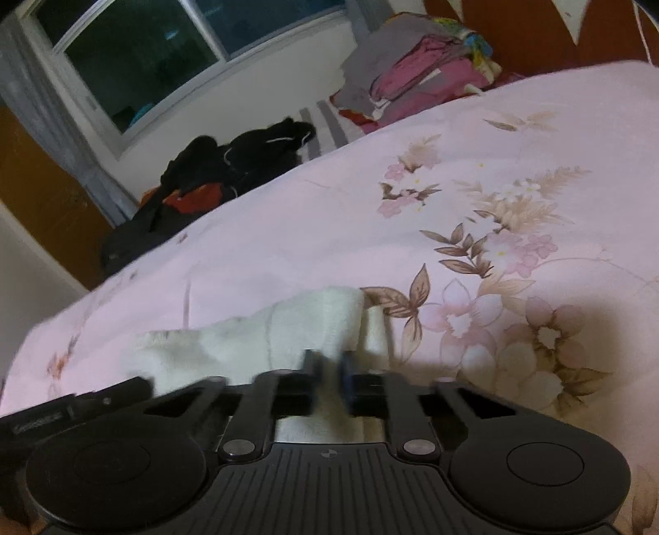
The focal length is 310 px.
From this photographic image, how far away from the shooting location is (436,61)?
84.5cm

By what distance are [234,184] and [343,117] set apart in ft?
1.82

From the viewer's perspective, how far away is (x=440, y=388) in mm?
84

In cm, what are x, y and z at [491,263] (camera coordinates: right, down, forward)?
(10.7, -1.5, 18.3)

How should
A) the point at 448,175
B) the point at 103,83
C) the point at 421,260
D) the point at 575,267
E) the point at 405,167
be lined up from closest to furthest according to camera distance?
the point at 575,267
the point at 421,260
the point at 448,175
the point at 405,167
the point at 103,83

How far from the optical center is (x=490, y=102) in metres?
0.30

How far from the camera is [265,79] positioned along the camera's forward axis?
141.3 cm

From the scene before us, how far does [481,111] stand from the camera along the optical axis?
291 millimetres

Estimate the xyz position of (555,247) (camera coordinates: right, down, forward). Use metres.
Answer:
(0.153, -0.025, 0.166)

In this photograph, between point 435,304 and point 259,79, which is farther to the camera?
point 259,79

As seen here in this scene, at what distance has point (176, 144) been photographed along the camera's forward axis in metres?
1.57

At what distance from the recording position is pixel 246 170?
1047 millimetres

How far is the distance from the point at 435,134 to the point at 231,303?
0.27 m

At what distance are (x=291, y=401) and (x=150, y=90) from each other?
2037 mm

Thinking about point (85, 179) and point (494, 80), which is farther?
point (85, 179)

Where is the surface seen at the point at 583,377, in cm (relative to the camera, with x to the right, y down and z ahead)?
(13.7, 5.0, 11.8)

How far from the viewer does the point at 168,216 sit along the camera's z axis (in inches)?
40.64

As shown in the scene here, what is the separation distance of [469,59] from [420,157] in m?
1.01

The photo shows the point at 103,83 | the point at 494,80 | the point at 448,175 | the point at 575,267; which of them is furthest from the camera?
the point at 103,83

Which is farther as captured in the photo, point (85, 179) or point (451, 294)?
point (85, 179)

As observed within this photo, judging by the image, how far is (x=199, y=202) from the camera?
40.72 inches

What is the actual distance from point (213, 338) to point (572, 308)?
0.23m

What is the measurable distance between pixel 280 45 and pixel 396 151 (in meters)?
1.58
